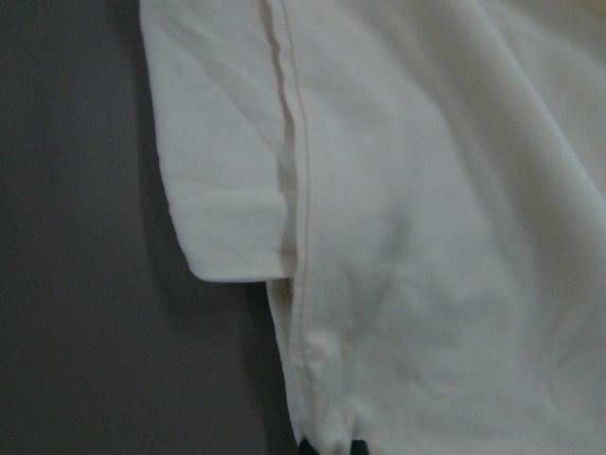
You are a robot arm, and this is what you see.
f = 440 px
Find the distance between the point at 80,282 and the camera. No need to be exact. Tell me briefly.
Roughly 15 centimeters.
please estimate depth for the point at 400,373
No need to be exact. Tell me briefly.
It's about 15 centimeters away.
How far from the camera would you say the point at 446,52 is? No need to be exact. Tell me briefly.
It's about 16 centimeters away.
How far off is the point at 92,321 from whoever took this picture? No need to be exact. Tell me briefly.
Roughly 15 centimeters.
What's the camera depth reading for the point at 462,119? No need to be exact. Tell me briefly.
Maybe 16 centimeters.
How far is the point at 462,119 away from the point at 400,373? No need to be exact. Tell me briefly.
approx 9 centimeters
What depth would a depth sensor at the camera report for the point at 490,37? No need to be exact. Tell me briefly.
Close to 16 centimeters.
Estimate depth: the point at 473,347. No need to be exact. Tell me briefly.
That's 16 centimeters.
